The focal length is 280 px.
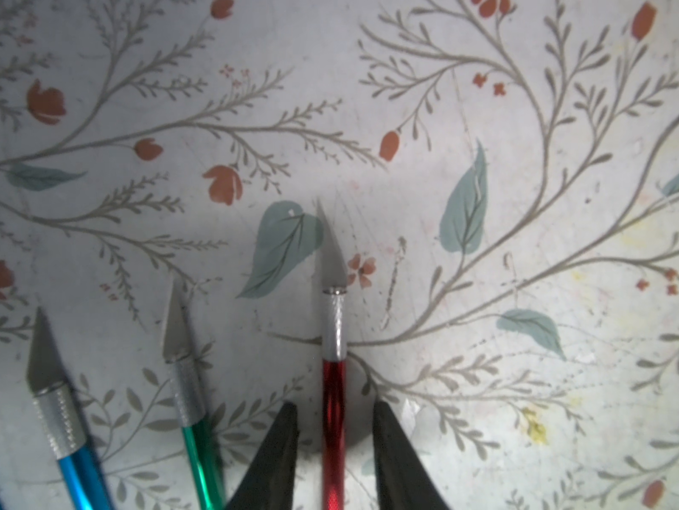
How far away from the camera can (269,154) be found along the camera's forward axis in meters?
0.087

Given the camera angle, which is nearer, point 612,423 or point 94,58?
point 94,58

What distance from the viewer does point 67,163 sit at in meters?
0.084

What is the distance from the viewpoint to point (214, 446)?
96 mm

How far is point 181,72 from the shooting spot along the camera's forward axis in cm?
8.3

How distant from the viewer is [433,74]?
3.43 inches

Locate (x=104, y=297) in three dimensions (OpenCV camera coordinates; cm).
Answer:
(-7.5, 1.3, 8.9)

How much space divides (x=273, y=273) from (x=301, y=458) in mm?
61

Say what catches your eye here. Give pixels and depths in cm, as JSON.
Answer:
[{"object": "red knife", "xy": [332, 436], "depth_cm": 9.4}, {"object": "green knife", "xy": [199, 446], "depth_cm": 8.9}]

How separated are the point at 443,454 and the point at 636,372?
0.238ft

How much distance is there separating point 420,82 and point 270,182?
0.054m

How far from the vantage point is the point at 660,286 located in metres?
0.099

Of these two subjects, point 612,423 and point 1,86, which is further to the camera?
point 612,423

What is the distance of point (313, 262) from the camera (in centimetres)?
9.1

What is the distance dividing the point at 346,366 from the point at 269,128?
0.075 meters

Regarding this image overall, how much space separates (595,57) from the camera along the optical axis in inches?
3.51

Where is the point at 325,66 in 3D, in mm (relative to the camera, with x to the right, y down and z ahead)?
(-4, -53, 85)
